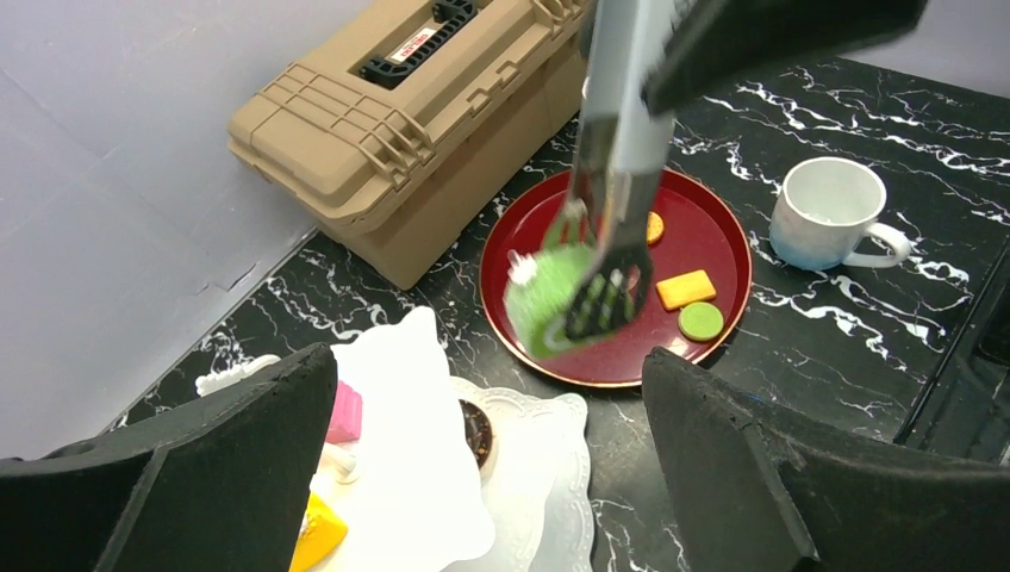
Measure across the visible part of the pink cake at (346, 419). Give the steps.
Actual span ≈ 3.0 cm
Endpoints: (341, 442), (353, 389)
Span in pixels = sqrt((353 - 341)^2 + (442 - 389)^2) = 54 px
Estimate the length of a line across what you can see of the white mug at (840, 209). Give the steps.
Actual span ≈ 10.6 cm
Endpoints: (840, 159), (840, 263)
Span in pixels = 263 - 159 = 104 px
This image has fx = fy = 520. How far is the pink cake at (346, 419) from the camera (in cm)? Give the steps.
Distance = focal length * actual span / span in pixels = 520 * 3.0 / 54 = 28.9 cm
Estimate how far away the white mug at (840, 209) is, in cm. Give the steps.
Distance = focal length * actual span / span in pixels = 520 * 10.6 / 104 = 53.0 cm
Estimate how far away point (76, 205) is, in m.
0.552
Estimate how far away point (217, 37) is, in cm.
58.0
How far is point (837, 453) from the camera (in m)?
0.070
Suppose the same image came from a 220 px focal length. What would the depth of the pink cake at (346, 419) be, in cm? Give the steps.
Distance = focal length * actual span / span in pixels = 220 * 3.0 / 54 = 12.2 cm
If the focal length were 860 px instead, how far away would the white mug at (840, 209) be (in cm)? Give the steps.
Distance = focal length * actual span / span in pixels = 860 * 10.6 / 104 = 87.7 cm
